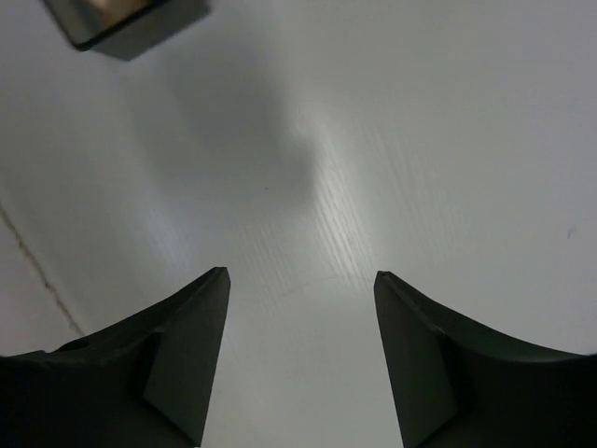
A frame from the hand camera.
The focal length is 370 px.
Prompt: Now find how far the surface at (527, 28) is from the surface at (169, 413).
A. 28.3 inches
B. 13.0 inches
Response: B

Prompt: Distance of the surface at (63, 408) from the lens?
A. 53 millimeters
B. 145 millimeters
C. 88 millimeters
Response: A

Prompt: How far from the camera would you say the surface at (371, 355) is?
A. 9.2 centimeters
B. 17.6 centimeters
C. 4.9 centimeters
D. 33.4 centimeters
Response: D

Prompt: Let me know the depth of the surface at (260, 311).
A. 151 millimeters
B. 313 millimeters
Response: B

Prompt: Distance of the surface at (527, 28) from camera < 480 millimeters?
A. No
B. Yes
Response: B

